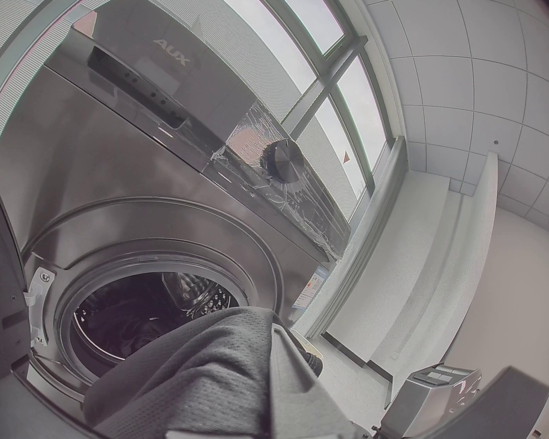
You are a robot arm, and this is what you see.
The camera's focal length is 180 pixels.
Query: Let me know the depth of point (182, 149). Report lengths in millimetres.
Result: around 159 millimetres
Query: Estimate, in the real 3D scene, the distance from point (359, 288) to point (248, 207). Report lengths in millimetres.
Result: around 2388 millimetres
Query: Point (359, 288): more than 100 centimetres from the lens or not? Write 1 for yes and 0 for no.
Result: 1
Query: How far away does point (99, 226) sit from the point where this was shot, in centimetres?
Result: around 13.0 centimetres
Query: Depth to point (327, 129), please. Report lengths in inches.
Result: around 52.8 inches
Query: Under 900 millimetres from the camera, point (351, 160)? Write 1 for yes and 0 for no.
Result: 0
